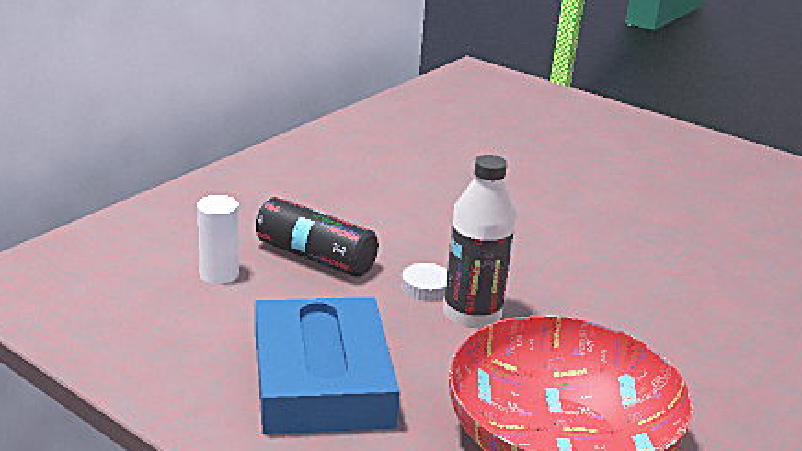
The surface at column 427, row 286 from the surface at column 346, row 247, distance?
4in.
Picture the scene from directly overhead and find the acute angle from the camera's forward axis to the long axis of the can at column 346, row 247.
61°.
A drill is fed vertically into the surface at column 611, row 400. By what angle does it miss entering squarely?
29°.
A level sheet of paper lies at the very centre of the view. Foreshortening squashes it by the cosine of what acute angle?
61°.
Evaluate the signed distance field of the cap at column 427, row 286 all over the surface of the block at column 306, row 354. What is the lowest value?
3in.
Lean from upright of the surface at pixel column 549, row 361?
50°.
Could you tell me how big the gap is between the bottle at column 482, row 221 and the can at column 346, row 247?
4in.
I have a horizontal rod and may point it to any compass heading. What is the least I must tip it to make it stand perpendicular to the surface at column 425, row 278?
89°.
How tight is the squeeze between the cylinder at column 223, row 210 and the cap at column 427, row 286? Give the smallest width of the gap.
7in.
